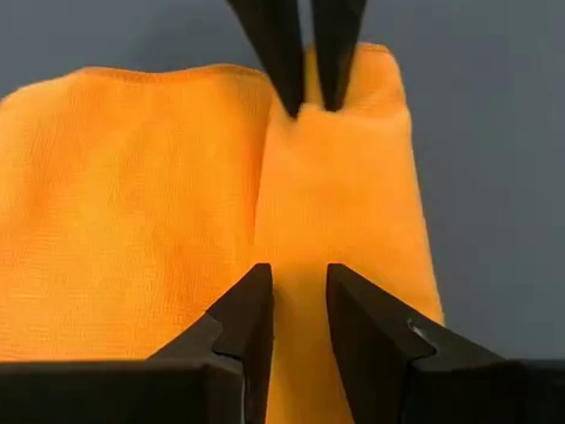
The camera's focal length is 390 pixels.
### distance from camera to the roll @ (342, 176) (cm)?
13.2 cm.

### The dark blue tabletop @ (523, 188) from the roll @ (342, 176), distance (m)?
0.112 m.

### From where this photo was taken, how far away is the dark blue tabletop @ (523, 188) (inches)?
7.5 in.

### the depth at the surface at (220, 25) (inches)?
8.8 in.

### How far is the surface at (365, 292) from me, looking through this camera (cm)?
8.6 cm.

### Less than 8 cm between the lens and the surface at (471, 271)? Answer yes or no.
No.

